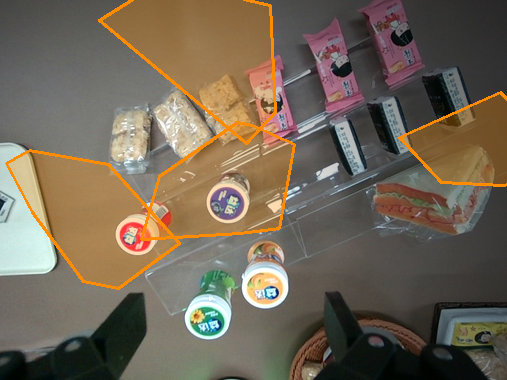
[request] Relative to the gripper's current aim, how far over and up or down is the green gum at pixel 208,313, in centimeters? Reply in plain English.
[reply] 5.0 cm to the left and 12.1 cm down in the end effector's frame.
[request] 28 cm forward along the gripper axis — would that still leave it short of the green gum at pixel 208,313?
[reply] no
